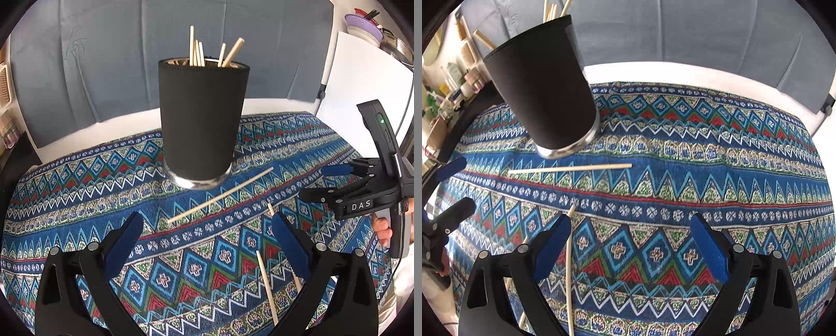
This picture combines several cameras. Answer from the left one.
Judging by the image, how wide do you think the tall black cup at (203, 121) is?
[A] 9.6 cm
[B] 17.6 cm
A
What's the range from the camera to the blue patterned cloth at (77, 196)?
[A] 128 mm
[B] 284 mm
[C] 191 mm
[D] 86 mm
C
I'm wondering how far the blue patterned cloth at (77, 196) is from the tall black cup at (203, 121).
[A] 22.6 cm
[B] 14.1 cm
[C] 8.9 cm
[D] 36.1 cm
A
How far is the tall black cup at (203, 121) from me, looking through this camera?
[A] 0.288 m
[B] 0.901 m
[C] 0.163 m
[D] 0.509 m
C
